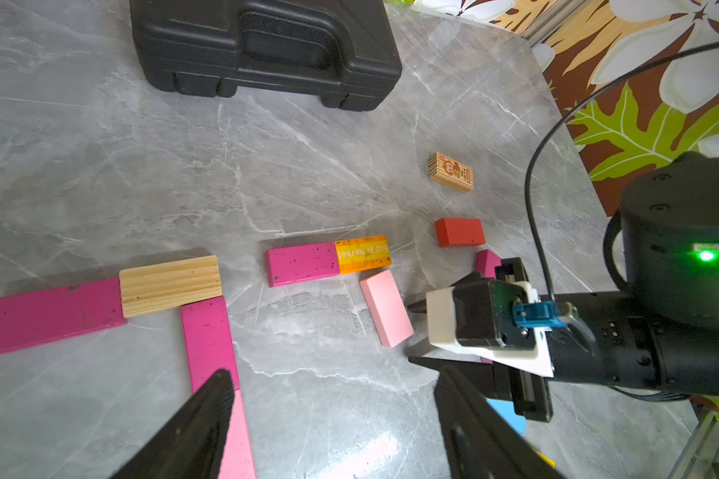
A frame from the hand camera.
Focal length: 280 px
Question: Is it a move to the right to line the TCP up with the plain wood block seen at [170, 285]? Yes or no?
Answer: No.

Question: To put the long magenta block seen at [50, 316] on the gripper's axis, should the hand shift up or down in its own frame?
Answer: You'd move down.

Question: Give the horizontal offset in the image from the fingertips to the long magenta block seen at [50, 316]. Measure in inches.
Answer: It's 6.5 in to the left.

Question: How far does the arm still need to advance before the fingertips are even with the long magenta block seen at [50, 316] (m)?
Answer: 0.060 m or so.

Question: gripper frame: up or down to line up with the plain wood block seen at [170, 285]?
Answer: Shift down.

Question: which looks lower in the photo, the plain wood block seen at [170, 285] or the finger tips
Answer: In the photo, the finger tips appear lower than the plain wood block seen at [170, 285].

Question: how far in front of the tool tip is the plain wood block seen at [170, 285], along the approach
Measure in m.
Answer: I'd say 0.091 m.

